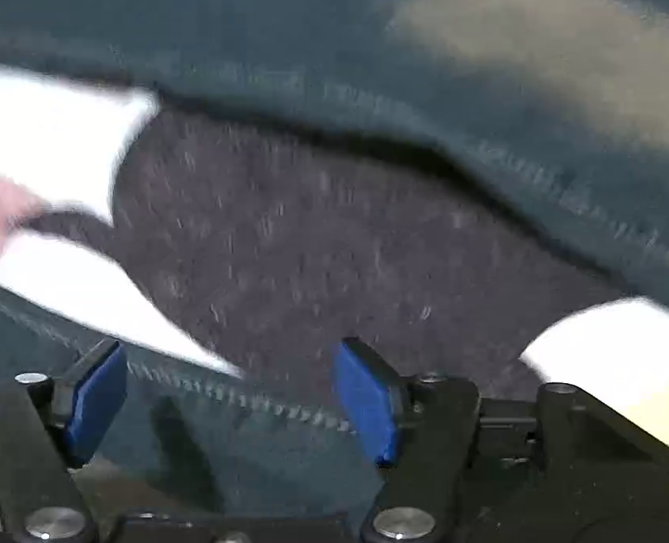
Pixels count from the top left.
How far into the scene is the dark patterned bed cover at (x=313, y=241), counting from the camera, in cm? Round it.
It's roughly 21 centimetres from the lens.

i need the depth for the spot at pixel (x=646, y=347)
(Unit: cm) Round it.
17 centimetres or so.

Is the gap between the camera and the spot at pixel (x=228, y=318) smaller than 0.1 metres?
No.

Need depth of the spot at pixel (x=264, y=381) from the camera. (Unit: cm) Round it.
Depth: 19 centimetres.

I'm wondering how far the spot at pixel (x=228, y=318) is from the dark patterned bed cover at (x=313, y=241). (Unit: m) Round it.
0.04 metres

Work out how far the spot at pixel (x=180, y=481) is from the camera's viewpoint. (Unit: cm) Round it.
17 centimetres, roughly.

